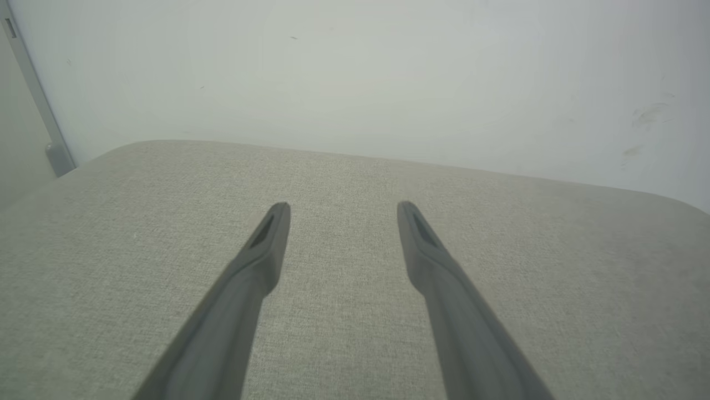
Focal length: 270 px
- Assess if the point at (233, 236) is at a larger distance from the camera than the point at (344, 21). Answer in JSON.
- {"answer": false}
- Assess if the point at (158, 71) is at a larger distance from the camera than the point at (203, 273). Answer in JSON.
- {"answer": true}
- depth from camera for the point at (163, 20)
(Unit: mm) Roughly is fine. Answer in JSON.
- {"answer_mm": 544}
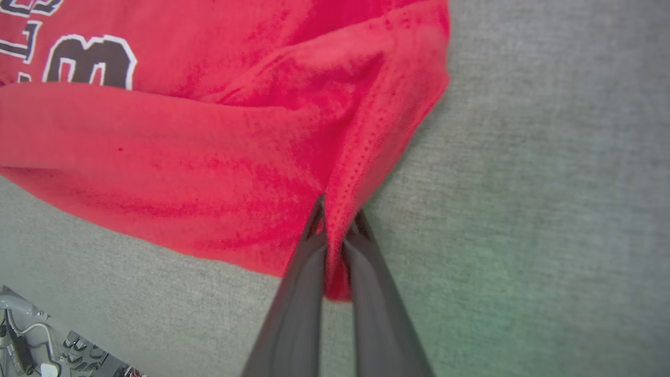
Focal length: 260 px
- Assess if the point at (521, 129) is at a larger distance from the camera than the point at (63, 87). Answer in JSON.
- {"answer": false}
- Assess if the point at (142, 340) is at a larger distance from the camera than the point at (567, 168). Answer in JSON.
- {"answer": true}
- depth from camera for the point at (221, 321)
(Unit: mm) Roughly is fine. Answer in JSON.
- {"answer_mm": 119}
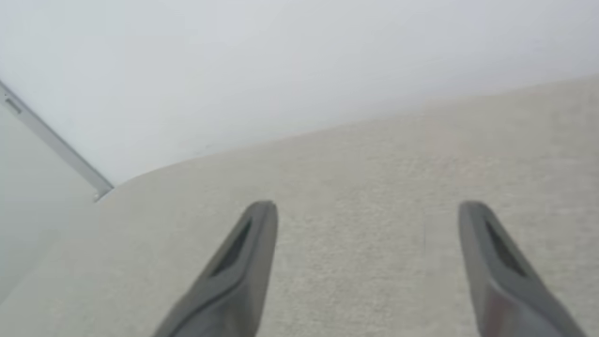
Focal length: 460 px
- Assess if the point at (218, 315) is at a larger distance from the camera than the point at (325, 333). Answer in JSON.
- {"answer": false}
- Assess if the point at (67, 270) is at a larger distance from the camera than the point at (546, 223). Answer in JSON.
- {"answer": true}
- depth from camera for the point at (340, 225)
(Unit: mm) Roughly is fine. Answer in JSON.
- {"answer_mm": 352}
